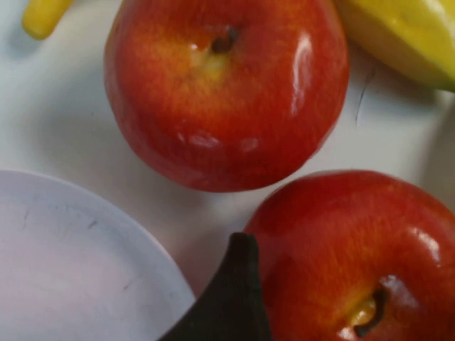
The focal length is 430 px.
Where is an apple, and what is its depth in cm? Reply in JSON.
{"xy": [226, 89], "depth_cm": 12.3}
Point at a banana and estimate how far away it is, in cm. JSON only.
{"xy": [408, 33], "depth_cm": 16.5}
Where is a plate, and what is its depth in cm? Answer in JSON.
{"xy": [86, 275], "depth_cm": 18.8}
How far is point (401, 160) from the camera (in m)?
0.190
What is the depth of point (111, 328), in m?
0.187
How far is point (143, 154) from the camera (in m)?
0.143
